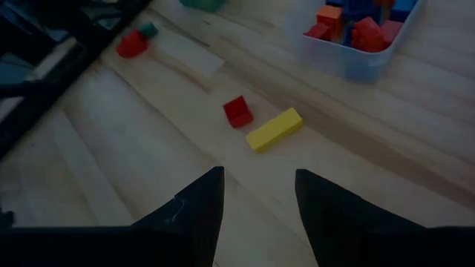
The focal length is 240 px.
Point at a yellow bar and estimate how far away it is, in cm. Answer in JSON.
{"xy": [286, 123], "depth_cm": 30.6}
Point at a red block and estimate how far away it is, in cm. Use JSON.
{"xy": [240, 117], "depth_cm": 32.4}
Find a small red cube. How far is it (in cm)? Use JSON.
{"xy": [320, 33], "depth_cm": 31.9}
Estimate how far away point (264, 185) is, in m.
0.298
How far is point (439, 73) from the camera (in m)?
0.280
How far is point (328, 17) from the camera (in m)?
0.325
